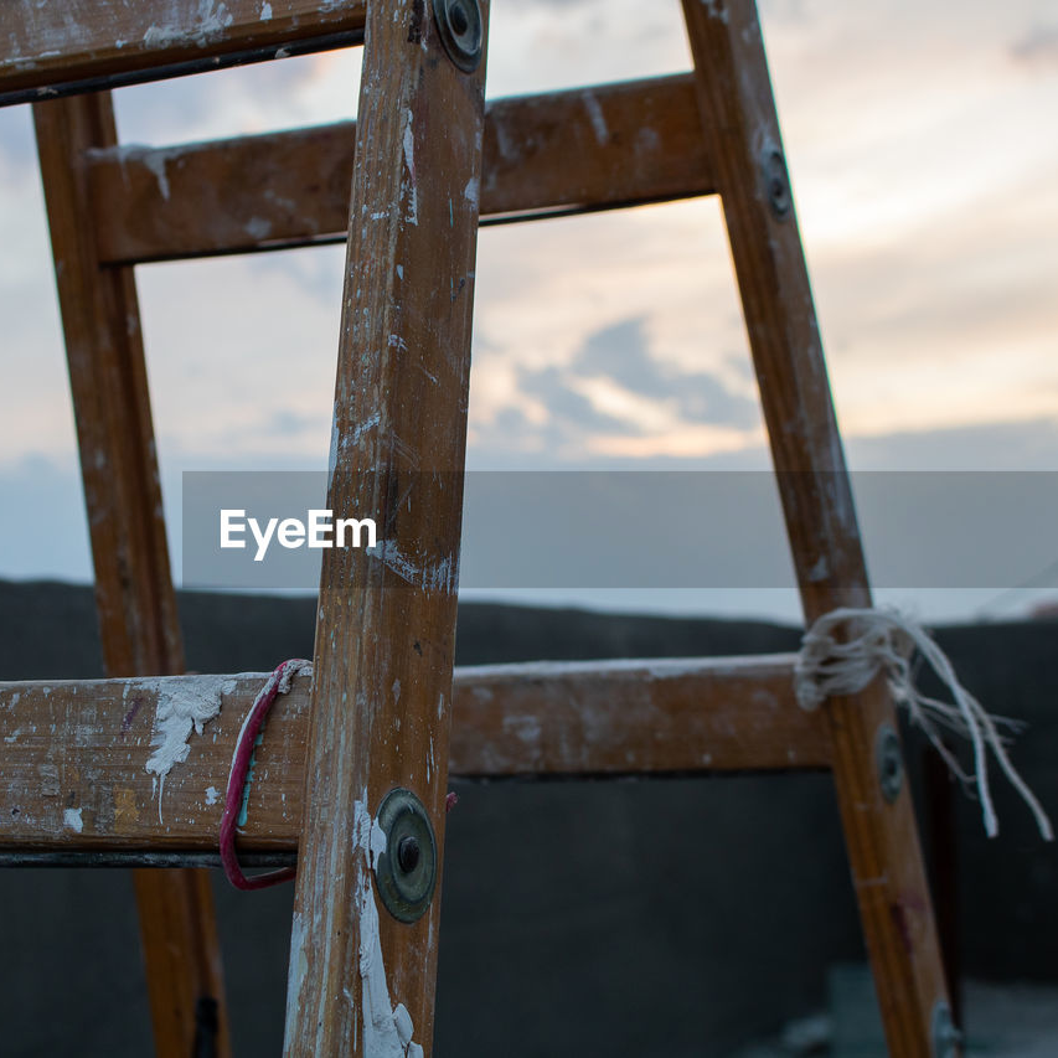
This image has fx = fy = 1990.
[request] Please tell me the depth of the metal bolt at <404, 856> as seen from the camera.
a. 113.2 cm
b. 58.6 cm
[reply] b.
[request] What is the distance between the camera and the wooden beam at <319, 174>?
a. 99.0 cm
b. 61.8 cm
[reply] a.
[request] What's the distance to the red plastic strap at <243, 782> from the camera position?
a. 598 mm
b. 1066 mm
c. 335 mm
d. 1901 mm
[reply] a.
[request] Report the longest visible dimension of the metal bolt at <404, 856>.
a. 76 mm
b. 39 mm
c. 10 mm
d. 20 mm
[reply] b.
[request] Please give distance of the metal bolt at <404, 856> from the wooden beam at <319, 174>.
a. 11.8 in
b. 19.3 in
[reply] b.
